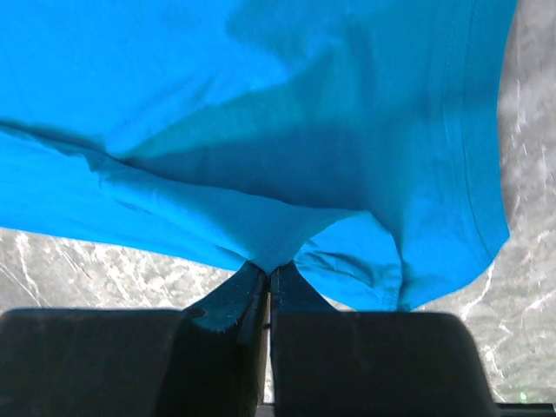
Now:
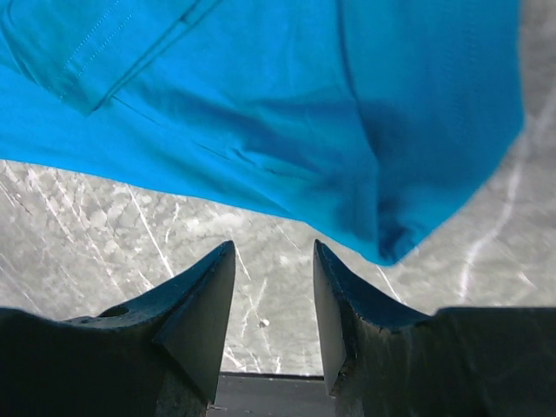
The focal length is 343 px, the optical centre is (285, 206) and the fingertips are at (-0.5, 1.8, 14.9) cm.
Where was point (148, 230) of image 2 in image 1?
[200, 292]
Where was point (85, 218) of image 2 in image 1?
[143, 282]
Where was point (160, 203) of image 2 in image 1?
[214, 273]
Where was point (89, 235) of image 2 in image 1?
[145, 295]
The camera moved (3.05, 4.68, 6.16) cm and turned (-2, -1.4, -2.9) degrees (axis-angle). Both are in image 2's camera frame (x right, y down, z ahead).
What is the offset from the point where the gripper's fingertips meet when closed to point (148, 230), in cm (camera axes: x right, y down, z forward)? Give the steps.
Match in image 1: (200, 292)
Lens distortion: small
Without the rotation = (200, 292) rotated by (2, 1.4, 2.9) degrees = (206, 275)
Parallax in x = 206 - 148 = 58 px
Pixels from centre = 206 - 285 = -79 px
Depth = (focal length * move right - pixels from centre * move ahead) / parallax = (343 * 3.05 - (-79) * 6.16) / 58 = (1046.15 - (-486.64)) / 58 = 1532.79 / 58 = 26.4 cm
Right of the camera = (x - centre x) * depth / focal length = (148 - 285) * 26.4 / 343 = -10.5 cm
Down from the camera = (y - centre y) * depth / focal length = (230 - 206) * 26.4 / 343 = 1.8 cm
From the fingertips = (right, down, depth) - fingertips = (-10.5, 1.8, 26.4) - (-0.5, 1.8, 14.9) = (-10.0, 0.0, 11.5) cm
If I closed now, would that point be between the fingertips? no
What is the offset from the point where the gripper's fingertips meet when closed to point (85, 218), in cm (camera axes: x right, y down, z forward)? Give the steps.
Match in image 1: (143, 282)
Lens distortion: small
Without the rotation = (143, 282) rotated by (2, 1.4, 2.9) degrees = (150, 262)
Parallax in x = 150 - 85 = 65 px
Pixels from centre = 150 - 285 = -135 px
Depth = (focal length * move right - pixels from centre * move ahead) / parallax = (343 * 3.05 - (-135) * 6.16) / 65 = (1046.15 - (-831.6)) / 65 = 1877.75 / 65 = 28.9 cm
Right of the camera = (x - centre x) * depth / focal length = (85 - 285) * 28.9 / 343 = -16.9 cm
Down from the camera = (y - centre y) * depth / focal length = (218 - 206) * 28.9 / 343 = 1.0 cm
From the fingertips = (right, down, depth) - fingertips = (-16.9, 1.0, 28.9) - (-0.5, 1.8, 14.9) = (-16.4, -0.8, 14.0) cm
If I closed now, would that point be between the fingertips? no
